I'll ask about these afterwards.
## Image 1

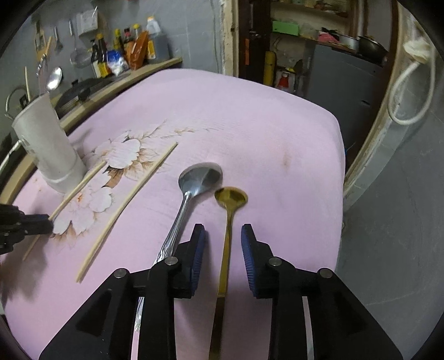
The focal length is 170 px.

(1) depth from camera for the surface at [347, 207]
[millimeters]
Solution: I'd say 834 mm.
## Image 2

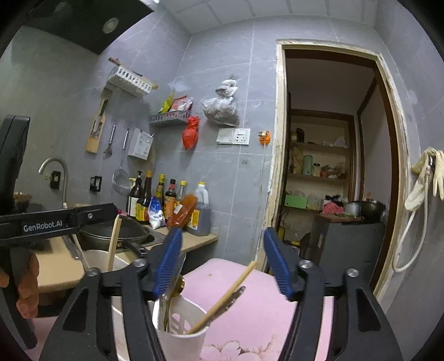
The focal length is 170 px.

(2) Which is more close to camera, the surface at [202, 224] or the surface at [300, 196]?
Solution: The surface at [202, 224], it seems.
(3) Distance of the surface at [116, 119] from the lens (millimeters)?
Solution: The depth is 763 mm.
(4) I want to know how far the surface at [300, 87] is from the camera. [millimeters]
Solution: It's roughly 1672 mm from the lens.
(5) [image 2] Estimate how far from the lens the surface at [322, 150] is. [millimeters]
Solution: I'd say 1792 mm.
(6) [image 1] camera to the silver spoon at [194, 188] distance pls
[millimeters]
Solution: The depth is 147 mm.
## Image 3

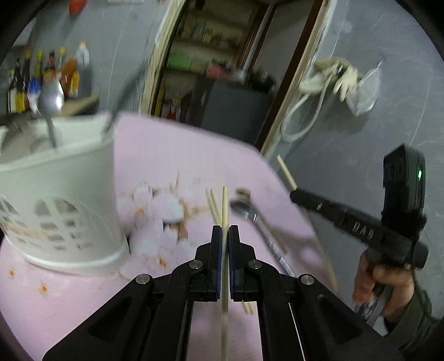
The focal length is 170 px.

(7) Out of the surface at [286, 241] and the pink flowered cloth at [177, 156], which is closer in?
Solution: Should be the surface at [286, 241].
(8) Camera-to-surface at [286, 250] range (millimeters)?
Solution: Depth: 221 mm.
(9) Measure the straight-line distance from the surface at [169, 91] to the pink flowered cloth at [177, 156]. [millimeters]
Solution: It comes to 1757 mm.
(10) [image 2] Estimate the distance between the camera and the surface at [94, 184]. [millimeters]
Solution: Around 668 mm.
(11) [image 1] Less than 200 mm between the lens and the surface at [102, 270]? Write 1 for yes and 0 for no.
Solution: 1
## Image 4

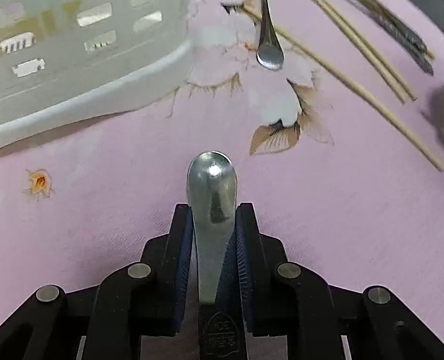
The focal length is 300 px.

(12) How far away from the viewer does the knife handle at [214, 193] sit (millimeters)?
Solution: Maybe 133 mm.
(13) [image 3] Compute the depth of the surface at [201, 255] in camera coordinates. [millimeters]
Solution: 92 mm.
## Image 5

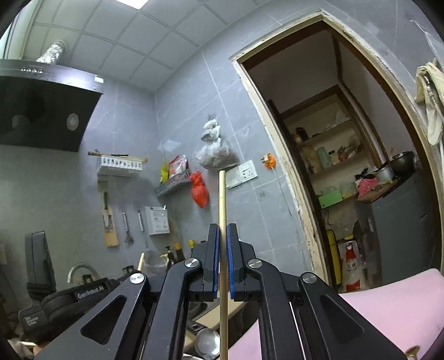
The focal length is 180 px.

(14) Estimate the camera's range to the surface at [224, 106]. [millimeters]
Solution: Approximately 942 mm.
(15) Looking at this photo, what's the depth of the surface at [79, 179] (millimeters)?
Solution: It's roughly 692 mm from the lens.
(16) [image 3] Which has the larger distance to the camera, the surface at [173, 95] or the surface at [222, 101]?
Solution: the surface at [173, 95]
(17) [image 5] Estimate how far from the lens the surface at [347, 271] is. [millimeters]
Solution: The surface at [347, 271] sits about 1160 mm away.
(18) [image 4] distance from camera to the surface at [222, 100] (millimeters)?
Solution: 168 mm, roughly.
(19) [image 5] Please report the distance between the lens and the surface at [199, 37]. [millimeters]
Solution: Depth: 1013 mm.
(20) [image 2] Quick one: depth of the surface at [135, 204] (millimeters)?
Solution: About 805 mm.
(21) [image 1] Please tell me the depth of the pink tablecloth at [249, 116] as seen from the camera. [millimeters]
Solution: It's about 228 mm away.
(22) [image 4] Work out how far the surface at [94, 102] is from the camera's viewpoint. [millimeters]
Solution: About 139 mm from the camera.
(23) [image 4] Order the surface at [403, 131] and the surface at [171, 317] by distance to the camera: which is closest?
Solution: The surface at [171, 317] is the nearer one.
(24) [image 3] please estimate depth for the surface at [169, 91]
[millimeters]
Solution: I'd estimate 1644 mm.
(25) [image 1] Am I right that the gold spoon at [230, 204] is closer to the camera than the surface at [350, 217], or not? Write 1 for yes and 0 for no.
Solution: 1
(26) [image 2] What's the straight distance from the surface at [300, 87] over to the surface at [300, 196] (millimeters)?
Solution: ~1349 mm
